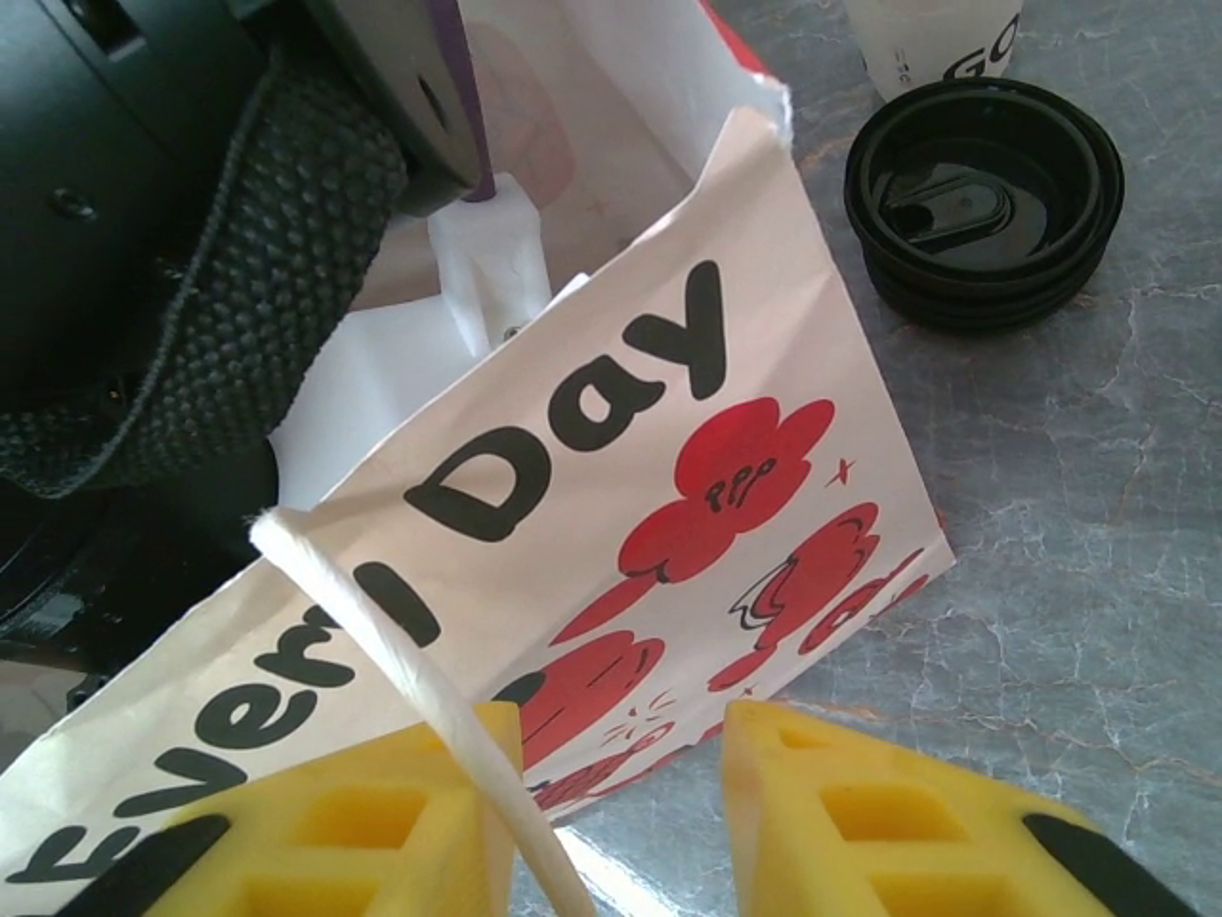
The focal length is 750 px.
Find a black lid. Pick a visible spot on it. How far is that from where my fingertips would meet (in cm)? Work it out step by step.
Where the fingertips would meet: pixel (621, 733), depth ≈ 9.3 cm
Black lid: pixel (982, 186), depth ≈ 27.8 cm
Forward = object depth - fingertip depth = 27.8 - 9.3 = 18.5 cm
Right of the fingertips ≈ 13.6 cm
Down from the fingertips ≈ -13.5 cm
Straight-line distance = √(forward² + right² + down²) = √(18.5² + 13.6² + (-13.5)²) = 26.6 cm
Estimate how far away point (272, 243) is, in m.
0.07
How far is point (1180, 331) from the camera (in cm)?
27.6
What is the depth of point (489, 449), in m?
0.09
